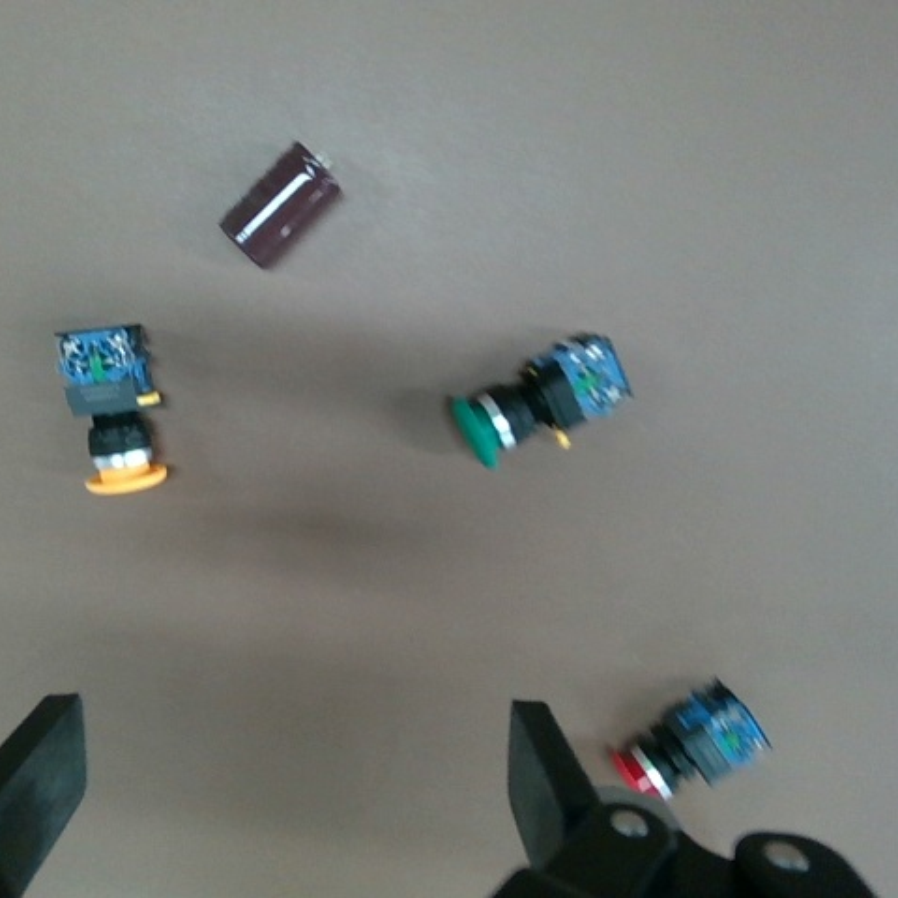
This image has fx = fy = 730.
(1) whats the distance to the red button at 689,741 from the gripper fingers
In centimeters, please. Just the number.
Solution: 31.7
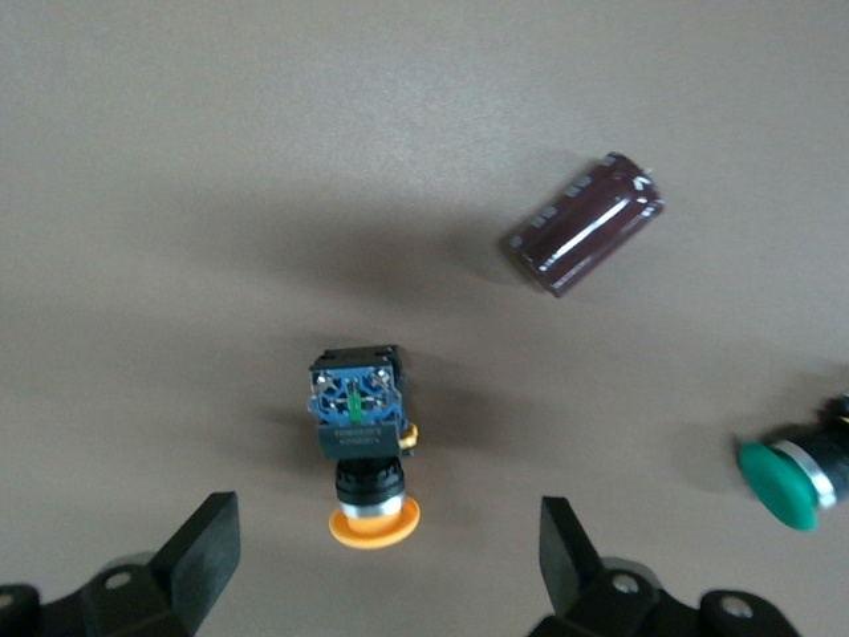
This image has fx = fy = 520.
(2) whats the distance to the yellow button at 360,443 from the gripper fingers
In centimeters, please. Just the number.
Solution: 4.4
